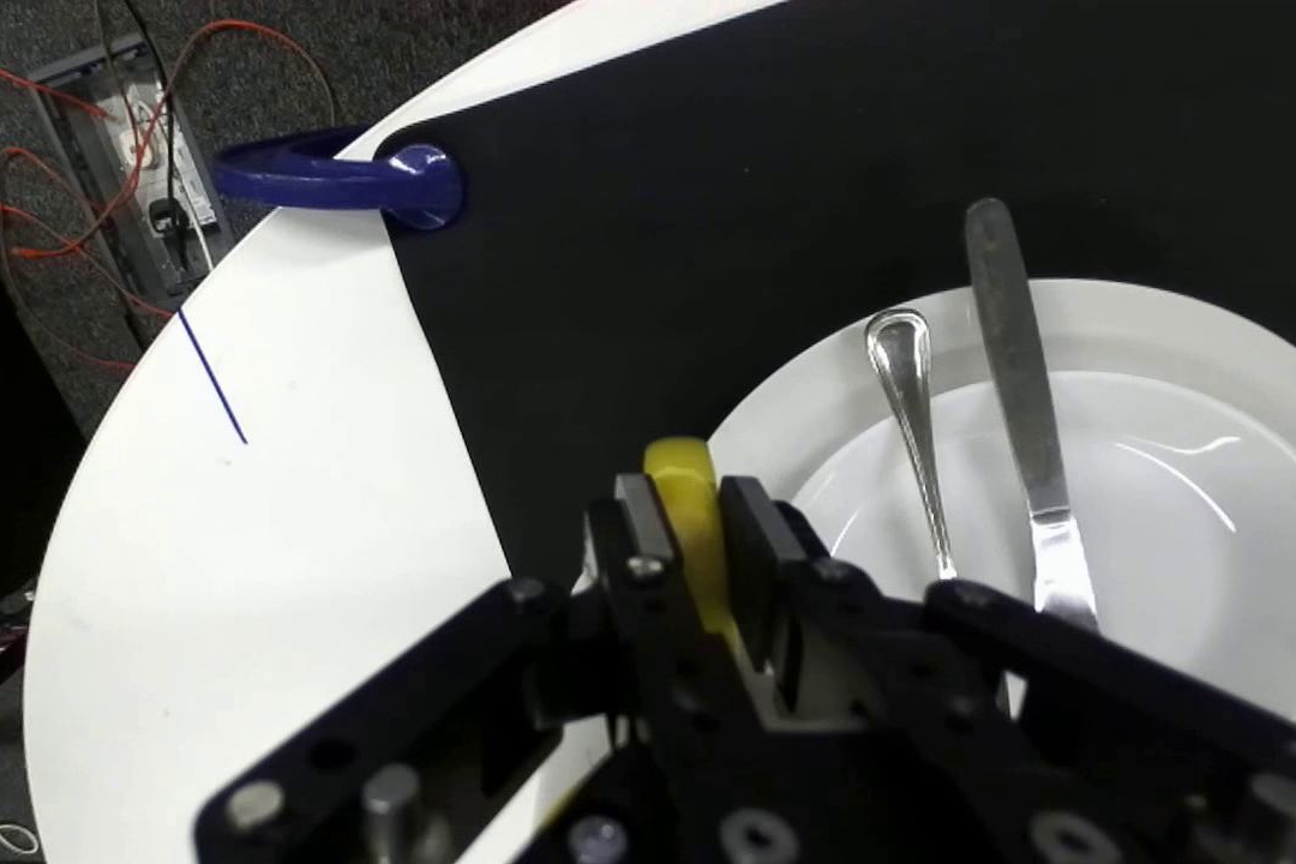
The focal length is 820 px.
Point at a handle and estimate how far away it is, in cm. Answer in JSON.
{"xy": [282, 172], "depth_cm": 28.5}
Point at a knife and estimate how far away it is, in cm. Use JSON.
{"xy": [1002, 292], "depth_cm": 24.9}
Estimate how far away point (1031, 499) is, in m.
0.28
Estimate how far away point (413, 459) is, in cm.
36.0
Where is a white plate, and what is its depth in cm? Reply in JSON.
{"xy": [1179, 391], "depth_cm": 26.0}
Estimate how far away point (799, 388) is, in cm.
28.6
